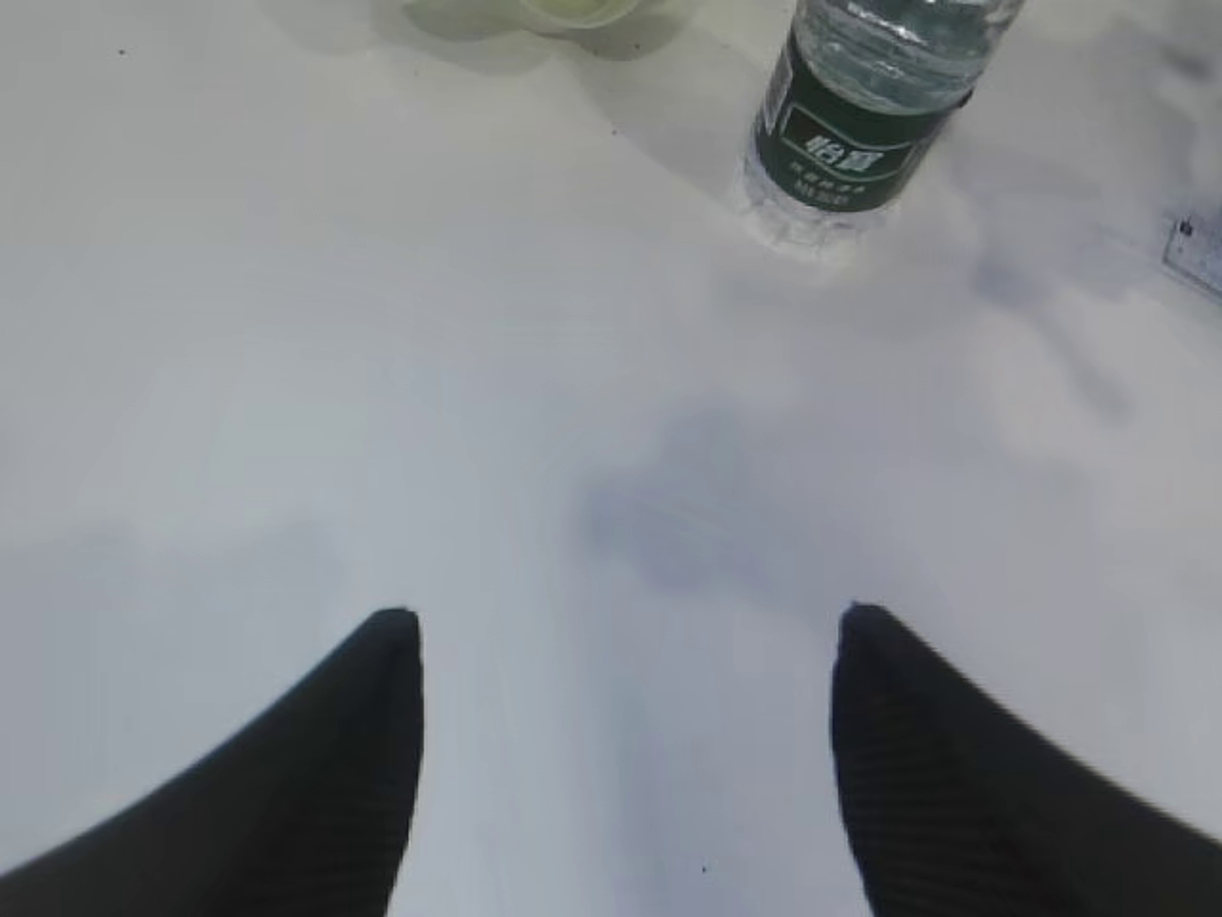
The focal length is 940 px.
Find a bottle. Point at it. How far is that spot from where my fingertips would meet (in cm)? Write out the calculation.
Where the fingertips would meet: at (629, 675), depth ≈ 12.0 cm
Bottle: at (871, 77), depth ≈ 27.0 cm
Forward = object depth - fingertip depth = 27.0 - 12.0 = 15.0 cm
Right of the fingertips ≈ 7.2 cm
Down from the fingertips ≈ -13.2 cm
Total distance = √(forward² + right² + down²) = √(15.0² + 7.2² + (-13.2)²) = 21.2 cm
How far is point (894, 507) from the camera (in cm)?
32.2
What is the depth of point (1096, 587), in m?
0.319
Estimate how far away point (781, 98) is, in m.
0.302
